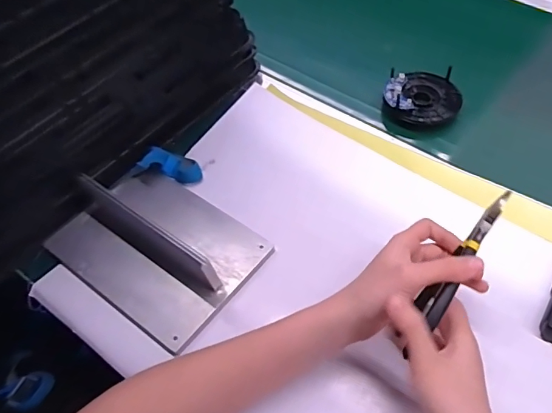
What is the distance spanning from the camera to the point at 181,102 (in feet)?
1.86

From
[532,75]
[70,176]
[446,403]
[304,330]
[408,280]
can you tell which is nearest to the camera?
[446,403]

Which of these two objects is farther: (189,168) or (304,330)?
(189,168)

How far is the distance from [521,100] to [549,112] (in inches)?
1.84

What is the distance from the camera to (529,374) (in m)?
0.35

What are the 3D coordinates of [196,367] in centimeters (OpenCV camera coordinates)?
(-6.2, 13.0, 35.4)

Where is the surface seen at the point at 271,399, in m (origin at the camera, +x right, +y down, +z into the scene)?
(-0.003, 0.166, 0.366)

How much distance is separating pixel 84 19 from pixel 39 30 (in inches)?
1.57

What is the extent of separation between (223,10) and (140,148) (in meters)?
0.19

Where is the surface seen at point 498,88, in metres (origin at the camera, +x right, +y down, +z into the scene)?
(0.337, -0.178, 0.625)

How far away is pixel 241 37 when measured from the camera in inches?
23.29

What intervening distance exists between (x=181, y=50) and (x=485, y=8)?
0.50m

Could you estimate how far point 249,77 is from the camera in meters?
0.64

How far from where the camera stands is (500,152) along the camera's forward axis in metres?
0.61

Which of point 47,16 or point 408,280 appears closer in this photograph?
point 408,280

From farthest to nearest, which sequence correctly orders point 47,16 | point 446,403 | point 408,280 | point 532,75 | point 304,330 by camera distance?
point 532,75
point 47,16
point 304,330
point 408,280
point 446,403

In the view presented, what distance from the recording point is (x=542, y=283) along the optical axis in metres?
0.39

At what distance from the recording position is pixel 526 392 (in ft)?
1.12

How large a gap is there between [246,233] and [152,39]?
220 mm

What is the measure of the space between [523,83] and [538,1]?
17.5cm

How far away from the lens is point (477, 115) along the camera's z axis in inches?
24.50

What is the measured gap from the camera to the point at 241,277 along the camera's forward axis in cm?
44.3

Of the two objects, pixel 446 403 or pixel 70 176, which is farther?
pixel 70 176
